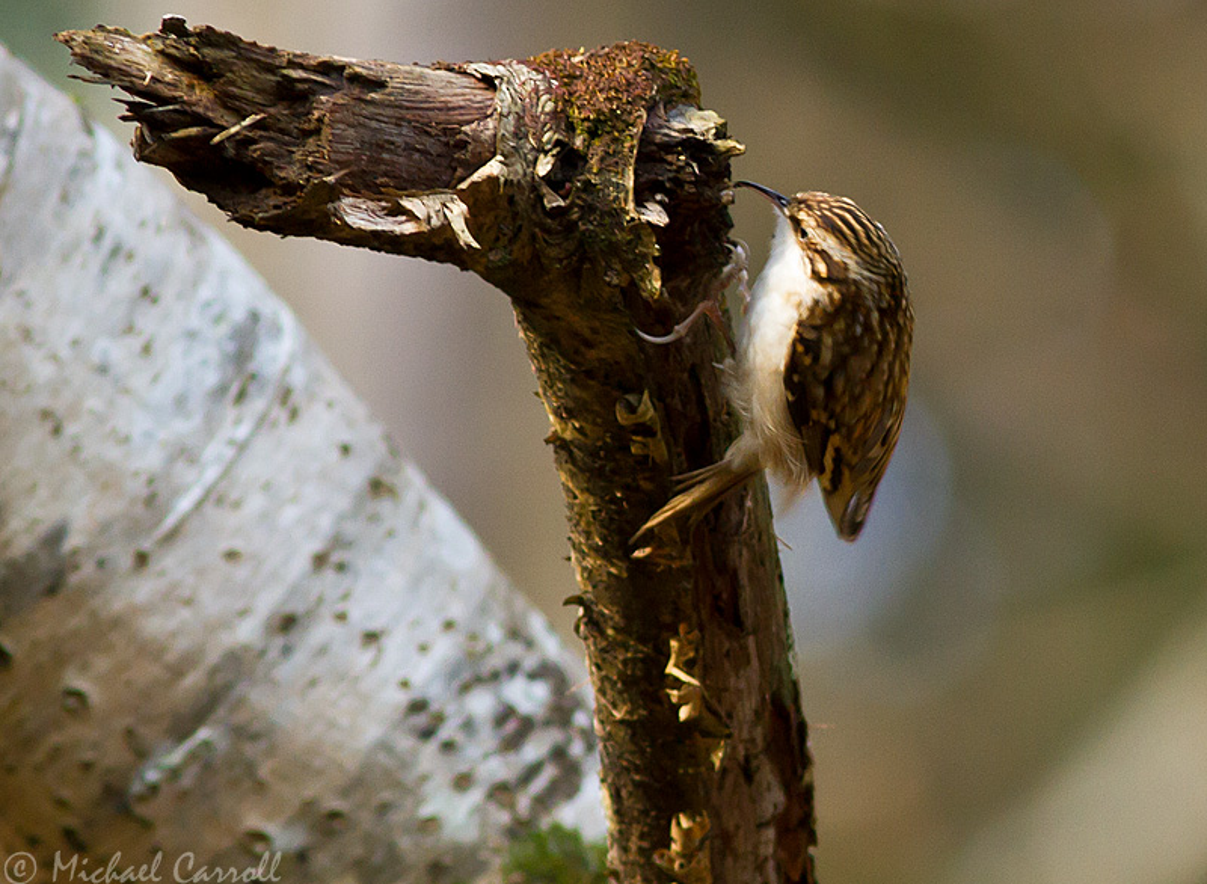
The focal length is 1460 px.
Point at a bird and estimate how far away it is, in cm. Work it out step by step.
Pixel: (813, 365)
Opposite edges: (786, 483), (853, 202)
Apparent size = √((853 − 786)² + (483 − 202)²) = 289 px
Real size ≈ 6.1 cm
Distance = focal length × real size ÷ apparent size = 1460 × 6.1 ÷ 289 = 30.8 cm
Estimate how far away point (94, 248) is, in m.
0.32
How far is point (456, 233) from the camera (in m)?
0.21
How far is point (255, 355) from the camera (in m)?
0.33
